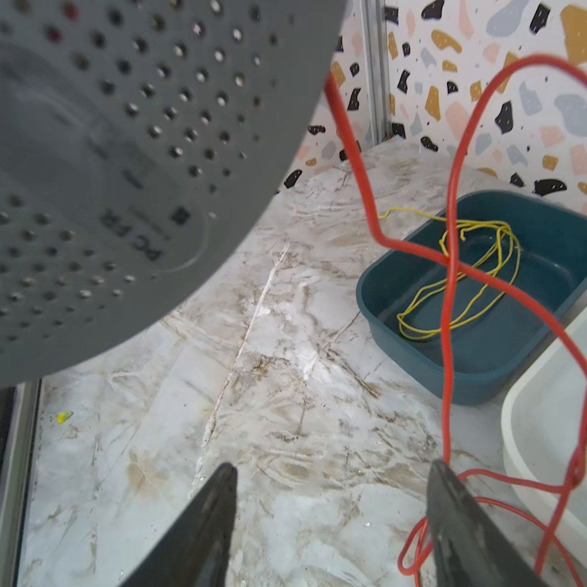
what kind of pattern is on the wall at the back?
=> terrazzo-style colored chips on white
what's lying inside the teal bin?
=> a thin yellow cord
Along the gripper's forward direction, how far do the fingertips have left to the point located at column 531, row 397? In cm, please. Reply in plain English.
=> That'd be 13.3 cm.
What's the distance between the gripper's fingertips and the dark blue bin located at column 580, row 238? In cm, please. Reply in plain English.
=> That's about 38.0 cm.
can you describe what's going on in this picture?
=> a gripper is over a marbled, stained surface, with a grey plastic piece full of small holes close to the camera. a red cord loops down the right side, near a teal bin and part of a white container. the wall behind has a colorful speckled pattern.
